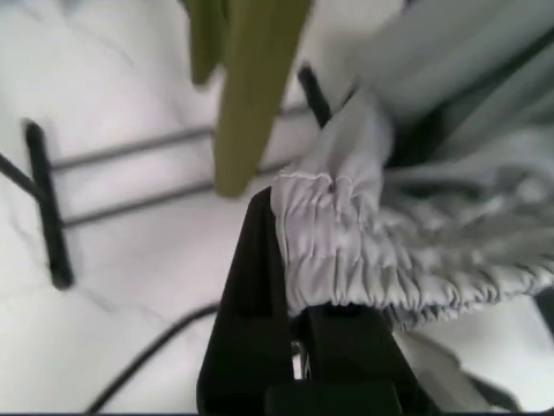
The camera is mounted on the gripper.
From the viewpoint of this photo, the spot at <69, 31> is 95.9 centimeters away.
Looking at the spot at <180, 120> and the spot at <134, 282>, the camera sits closer to the spot at <134, 282>.
In camera coordinates, the spot at <507, 370> has a depth of 91.0 centimeters.
The distance between the lens and the spot at <43, 125> is 86.6 centimeters.
The depth of the spot at <157, 98> is 94.8 centimeters.
From where the picture was taken, the spot at <305, 112> is about 102.0 centimeters away.
